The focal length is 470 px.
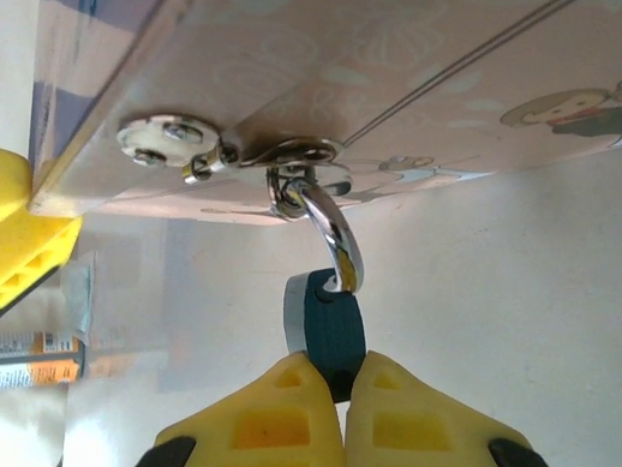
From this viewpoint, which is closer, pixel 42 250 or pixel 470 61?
pixel 470 61

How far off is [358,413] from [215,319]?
172 millimetres

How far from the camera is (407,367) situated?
128mm

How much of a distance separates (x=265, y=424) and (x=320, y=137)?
44 mm

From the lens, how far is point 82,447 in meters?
0.491

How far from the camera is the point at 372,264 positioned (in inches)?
5.60

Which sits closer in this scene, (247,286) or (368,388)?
(368,388)

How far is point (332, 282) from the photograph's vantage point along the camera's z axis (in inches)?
3.89

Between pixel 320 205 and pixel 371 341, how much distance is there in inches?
2.82

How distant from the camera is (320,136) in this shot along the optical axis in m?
0.071

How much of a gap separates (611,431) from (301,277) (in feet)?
0.215

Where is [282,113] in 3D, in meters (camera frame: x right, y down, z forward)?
(-0.004, -0.016, 0.061)

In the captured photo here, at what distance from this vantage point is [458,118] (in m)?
0.067

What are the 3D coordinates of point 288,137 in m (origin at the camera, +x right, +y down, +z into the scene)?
(-0.003, -0.014, 0.070)

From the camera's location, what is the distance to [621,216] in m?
0.085

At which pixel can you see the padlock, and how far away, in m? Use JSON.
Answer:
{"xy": [329, 331], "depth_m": 0.093}

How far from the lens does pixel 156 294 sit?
31.8 centimetres

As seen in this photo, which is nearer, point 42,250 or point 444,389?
point 444,389
